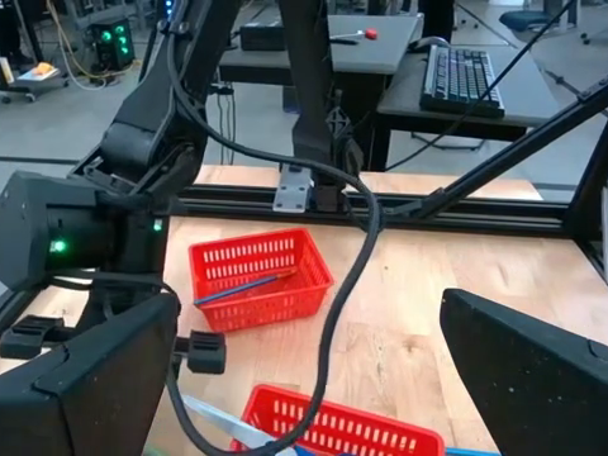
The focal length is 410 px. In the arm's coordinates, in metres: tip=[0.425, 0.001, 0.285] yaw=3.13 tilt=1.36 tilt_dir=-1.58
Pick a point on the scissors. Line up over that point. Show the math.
Scissors: pixel (248, 436)
Going straight down, the gripper lands: below the picture
Gap right in the picture: about -0.030 m
Gap up in the picture: about 0.104 m
Picture right, in the arm's axes = (cos(yaw), sin(yaw)) = (cos(3.13), sin(3.13)) = (-1.000, 0.012)
Picture up, in the arm's axes = (-sin(yaw), cos(yaw)) = (-0.012, -1.000)
Move = gap right * picture right + gap up * picture up = -0.030 * (-1.000, 0.012) + 0.104 * (-0.012, -1.000) = (0.029, -0.104) m
Goal = tip + move = (0.425, 0.001) + (0.029, -0.104) = (0.454, -0.103) m
Distance to move = sqrt(0.029^2 + (-0.104)^2) = 0.108 m
Lined up before moving (within 0.02 m)? 0.108 >= 0.02, so no
